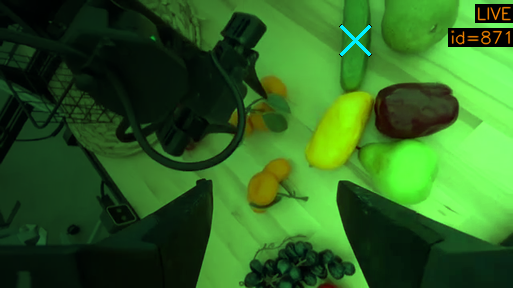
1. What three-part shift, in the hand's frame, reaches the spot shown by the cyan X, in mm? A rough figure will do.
right 123, then up 67, then forward 273
